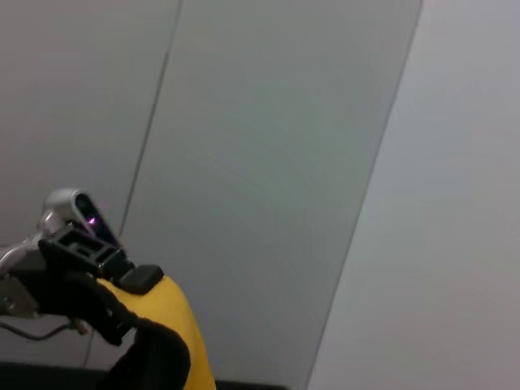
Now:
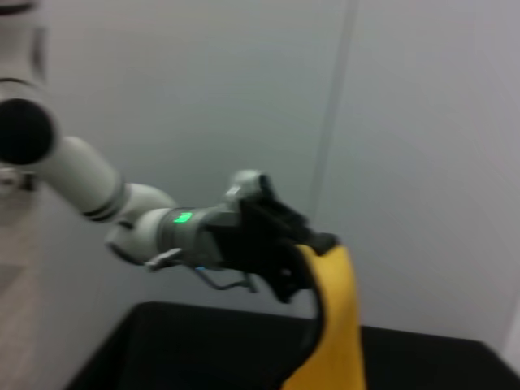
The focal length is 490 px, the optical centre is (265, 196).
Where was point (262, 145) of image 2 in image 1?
[56, 180]
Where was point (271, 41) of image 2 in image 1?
[72, 70]
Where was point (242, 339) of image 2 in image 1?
out of view
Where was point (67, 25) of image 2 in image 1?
out of view
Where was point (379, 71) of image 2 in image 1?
[187, 115]
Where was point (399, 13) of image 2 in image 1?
[207, 63]
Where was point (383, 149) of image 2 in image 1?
[190, 193]
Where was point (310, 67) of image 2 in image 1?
[115, 103]
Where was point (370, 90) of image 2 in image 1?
[178, 133]
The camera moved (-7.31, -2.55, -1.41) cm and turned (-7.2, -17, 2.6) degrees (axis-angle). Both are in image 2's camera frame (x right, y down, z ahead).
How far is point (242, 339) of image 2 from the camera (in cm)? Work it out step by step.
In image 1: out of view, so can't triangulate
Depth ≈ 72.2 cm
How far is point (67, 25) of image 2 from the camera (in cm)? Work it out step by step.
In image 1: out of view, so can't triangulate
Depth ≈ 65.5 cm
